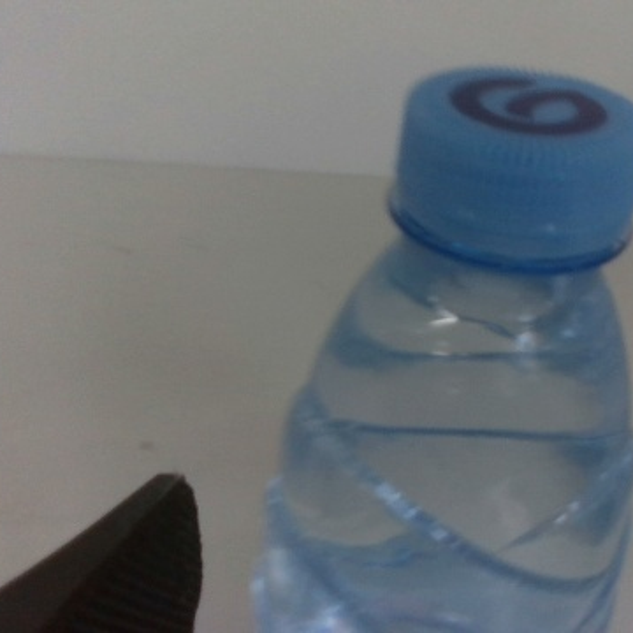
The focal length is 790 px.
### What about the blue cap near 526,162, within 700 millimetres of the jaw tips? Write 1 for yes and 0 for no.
1

